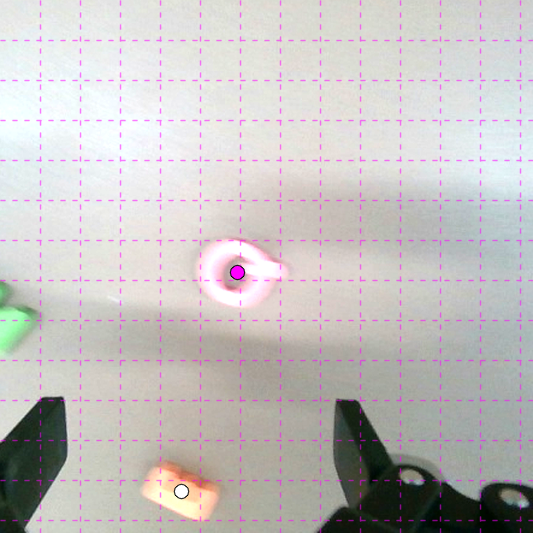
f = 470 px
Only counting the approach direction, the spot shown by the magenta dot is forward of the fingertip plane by 7.5 cm.
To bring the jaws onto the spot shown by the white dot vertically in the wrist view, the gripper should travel 7.6 cm down.
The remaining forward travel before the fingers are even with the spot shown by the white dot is 8.0 cm.
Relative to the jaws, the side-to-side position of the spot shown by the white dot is 1.6 cm to the left.
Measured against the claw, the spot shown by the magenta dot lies right.
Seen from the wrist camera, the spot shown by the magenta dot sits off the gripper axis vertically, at 4.4 cm up.
